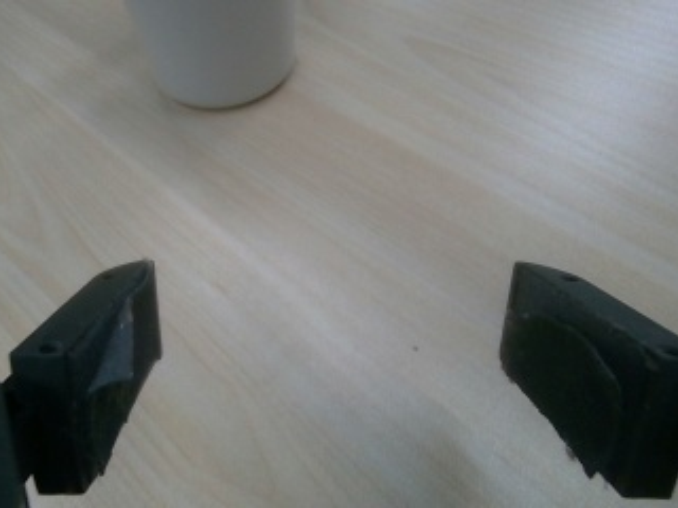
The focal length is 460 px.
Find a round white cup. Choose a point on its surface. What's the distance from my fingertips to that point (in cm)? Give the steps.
Where the fingertips would meet: pixel (323, 280), depth ~ 11.2 cm
Round white cup: pixel (217, 41), depth ~ 18.7 cm
Ahead = object depth - fingertip depth = 18.7 - 11.2 = 7.5 cm
Right of the fingertips ~ -3.7 cm
Down from the fingertips ~ -9.3 cm
Straight-line distance = sqrt(ahead**2 + right**2 + down**2) = sqrt(7.5**2 + (-3.7)**2 + (-9.3)**2) = 12.5 cm
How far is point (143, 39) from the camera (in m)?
0.198
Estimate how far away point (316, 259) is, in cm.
16.5
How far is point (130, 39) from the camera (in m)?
0.253
